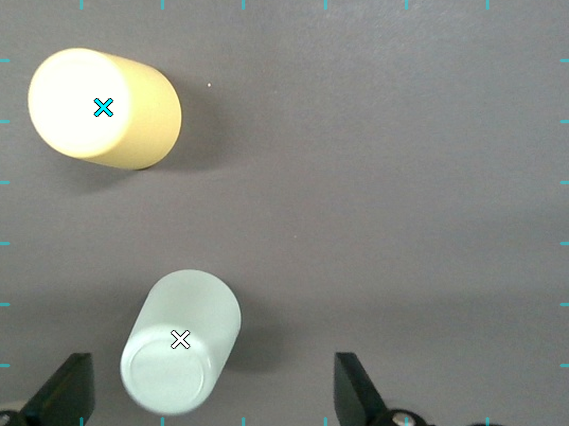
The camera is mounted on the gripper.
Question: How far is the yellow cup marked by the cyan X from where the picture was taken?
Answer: 8 inches.

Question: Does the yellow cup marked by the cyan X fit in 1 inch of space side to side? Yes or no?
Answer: No.

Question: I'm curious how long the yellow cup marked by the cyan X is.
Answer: 4 inches.

